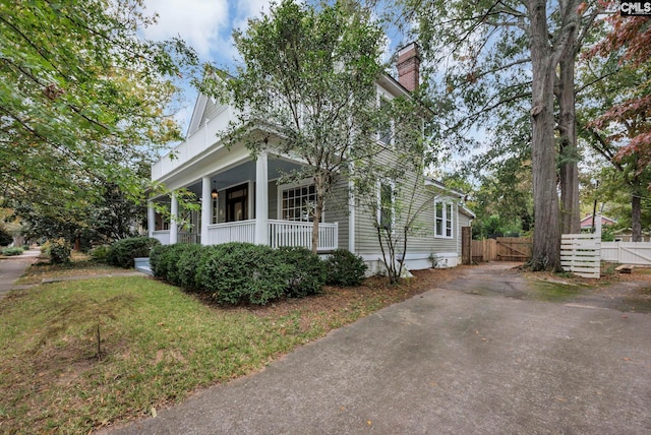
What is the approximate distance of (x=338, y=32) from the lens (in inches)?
222

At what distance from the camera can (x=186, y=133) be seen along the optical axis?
14.7 m

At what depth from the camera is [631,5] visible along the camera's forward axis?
4.84m

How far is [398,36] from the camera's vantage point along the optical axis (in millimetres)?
9156

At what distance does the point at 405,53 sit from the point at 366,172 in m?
8.27

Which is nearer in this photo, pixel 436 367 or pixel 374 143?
pixel 436 367

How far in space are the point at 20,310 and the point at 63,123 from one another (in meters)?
4.49

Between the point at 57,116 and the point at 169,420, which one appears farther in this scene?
the point at 57,116

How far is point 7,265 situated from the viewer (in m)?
12.6

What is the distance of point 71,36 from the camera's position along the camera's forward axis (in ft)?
13.3

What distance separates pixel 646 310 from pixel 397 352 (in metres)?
5.02

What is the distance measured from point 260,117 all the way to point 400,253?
6.43 m

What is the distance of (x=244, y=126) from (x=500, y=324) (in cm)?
627

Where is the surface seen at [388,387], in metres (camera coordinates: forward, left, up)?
(2.59, -0.60, -1.62)

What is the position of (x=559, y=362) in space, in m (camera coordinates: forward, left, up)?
(3.04, -2.62, -1.62)

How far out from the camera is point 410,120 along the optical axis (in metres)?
6.54

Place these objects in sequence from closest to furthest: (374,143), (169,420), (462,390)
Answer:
(169,420)
(462,390)
(374,143)

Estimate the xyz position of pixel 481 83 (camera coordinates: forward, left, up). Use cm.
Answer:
(1079, -620, 531)

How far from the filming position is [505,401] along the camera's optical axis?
2.36 metres

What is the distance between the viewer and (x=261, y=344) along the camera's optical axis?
11.6 ft

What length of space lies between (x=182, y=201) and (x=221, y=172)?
186 inches

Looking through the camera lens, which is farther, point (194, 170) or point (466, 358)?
point (194, 170)

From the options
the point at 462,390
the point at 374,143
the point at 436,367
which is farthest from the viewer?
the point at 374,143
